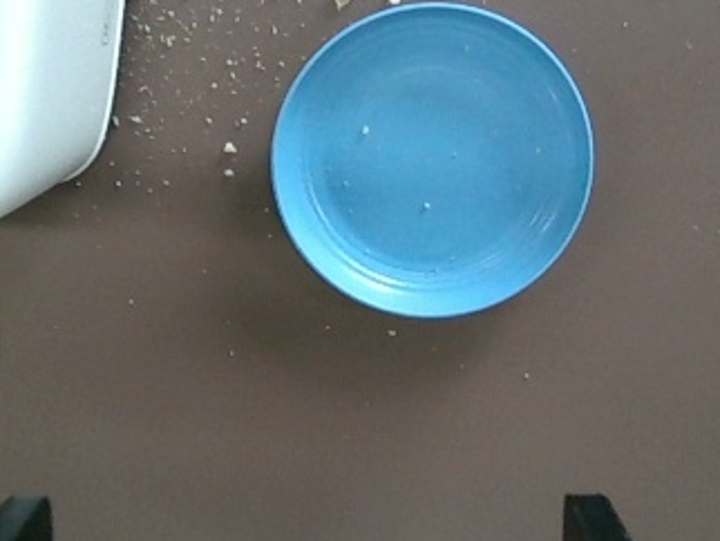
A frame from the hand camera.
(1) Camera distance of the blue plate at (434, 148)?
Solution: About 21.5 inches.
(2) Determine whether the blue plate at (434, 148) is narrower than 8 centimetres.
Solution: No.
